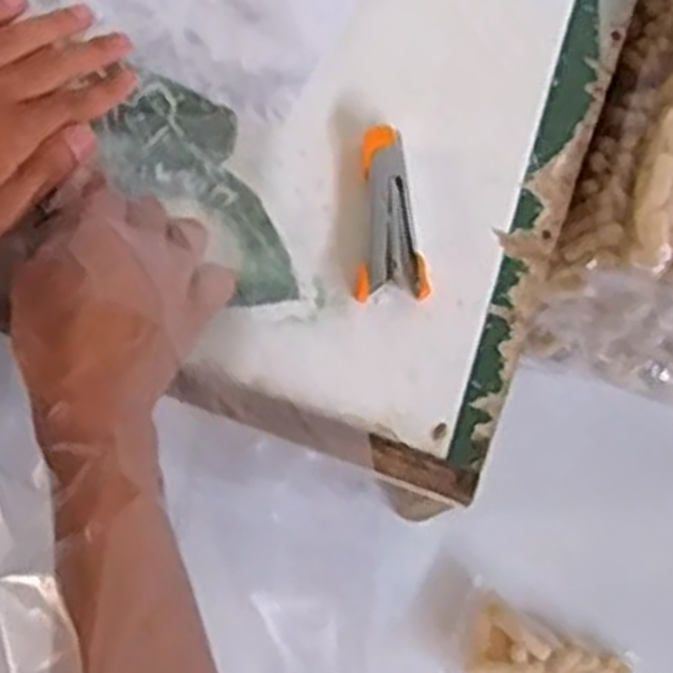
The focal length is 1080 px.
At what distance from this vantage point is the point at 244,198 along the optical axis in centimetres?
57.7

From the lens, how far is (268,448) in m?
0.704

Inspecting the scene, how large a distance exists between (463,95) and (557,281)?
11.6 cm

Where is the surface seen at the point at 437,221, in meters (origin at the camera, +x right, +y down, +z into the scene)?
(0.053, -0.062, 0.580)

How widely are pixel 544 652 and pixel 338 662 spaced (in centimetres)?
12.4

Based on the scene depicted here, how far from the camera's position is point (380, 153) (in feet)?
1.855

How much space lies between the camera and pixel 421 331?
1.862ft

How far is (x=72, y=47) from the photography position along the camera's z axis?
0.541 m

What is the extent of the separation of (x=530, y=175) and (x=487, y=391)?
0.396 feet

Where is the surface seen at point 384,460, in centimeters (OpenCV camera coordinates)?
(2.3, 6.2, 55.0)

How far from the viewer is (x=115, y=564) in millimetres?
397

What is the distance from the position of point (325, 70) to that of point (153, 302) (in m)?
0.189

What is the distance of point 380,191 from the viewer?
0.564 m

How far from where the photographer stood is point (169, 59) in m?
0.587

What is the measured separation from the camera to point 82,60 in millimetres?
543

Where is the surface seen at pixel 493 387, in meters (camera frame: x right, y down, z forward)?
(0.079, 0.026, 0.562)

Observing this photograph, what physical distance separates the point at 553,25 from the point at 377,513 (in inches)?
12.18
